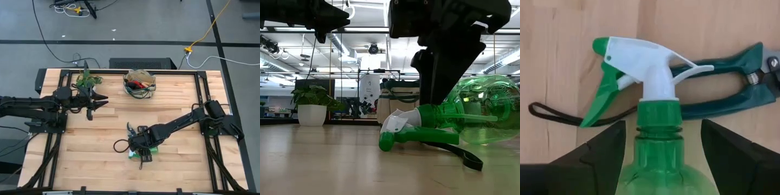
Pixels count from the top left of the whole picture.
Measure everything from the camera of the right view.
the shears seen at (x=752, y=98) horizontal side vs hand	right
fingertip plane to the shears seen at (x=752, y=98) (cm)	3.5
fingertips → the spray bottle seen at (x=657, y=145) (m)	0.012
